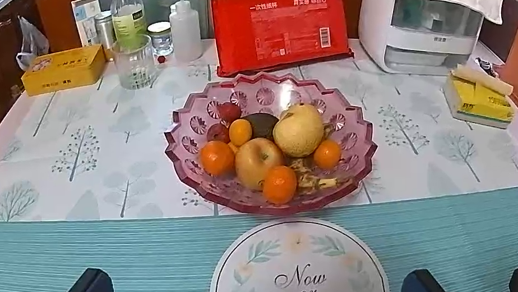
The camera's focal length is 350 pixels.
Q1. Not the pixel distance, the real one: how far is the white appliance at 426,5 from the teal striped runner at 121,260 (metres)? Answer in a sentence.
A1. The white appliance at 426,5 and the teal striped runner at 121,260 are 0.691 m apart.

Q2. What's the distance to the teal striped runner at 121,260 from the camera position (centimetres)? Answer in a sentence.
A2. The teal striped runner at 121,260 lies at roughly 39.4 cm from the camera.

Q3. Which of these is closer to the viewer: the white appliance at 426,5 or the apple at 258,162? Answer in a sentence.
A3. From the camera's viewpoint, the closer of the white appliance at 426,5 and the apple at 258,162 is the apple.

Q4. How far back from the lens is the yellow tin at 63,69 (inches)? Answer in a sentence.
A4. The yellow tin at 63,69 has a depth from the camera of 24.8 in.

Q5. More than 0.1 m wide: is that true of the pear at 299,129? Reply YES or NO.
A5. NO.

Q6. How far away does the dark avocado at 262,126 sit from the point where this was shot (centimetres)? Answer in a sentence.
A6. The camera sees the dark avocado at 262,126 at a depth of 47.5 cm.

